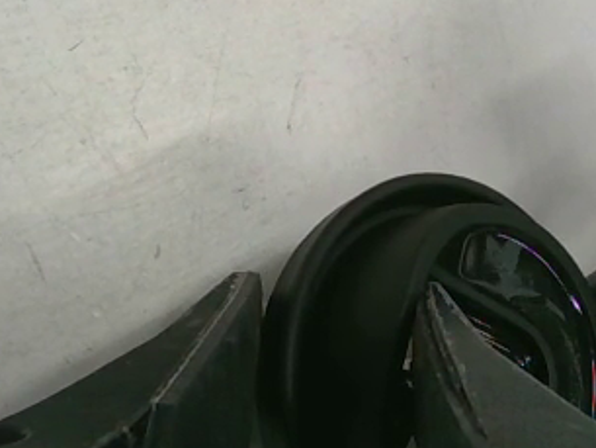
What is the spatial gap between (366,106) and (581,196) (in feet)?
0.456

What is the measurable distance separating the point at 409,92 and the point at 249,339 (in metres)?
0.195

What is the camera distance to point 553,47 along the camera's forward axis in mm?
377

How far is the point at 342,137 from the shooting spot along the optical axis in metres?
0.281

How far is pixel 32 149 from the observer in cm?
21.2

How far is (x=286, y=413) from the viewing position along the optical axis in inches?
5.47

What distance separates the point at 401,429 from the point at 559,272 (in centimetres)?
5.4

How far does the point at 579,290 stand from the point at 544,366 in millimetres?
20

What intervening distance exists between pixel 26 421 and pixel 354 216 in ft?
0.279

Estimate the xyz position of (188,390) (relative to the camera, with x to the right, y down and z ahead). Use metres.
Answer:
(-0.013, 0.019, 0.092)

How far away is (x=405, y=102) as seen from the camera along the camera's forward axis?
0.305 metres

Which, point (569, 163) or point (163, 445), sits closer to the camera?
point (163, 445)

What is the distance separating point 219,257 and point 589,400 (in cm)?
12.1

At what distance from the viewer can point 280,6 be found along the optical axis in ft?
0.901

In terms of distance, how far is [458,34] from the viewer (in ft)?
1.091

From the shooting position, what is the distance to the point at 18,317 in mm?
202

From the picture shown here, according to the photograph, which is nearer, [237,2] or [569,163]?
[237,2]

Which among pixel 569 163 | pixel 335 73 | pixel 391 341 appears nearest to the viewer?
pixel 391 341

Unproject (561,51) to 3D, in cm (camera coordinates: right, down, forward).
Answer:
(13.5, -8.8, 38.1)

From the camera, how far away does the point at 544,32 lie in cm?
37.4

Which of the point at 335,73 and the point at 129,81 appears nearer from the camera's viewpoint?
the point at 129,81

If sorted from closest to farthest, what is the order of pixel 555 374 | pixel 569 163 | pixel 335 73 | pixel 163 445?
1. pixel 163 445
2. pixel 555 374
3. pixel 335 73
4. pixel 569 163

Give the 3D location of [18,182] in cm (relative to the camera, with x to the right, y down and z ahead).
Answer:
(-7.3, -1.1, 20.9)
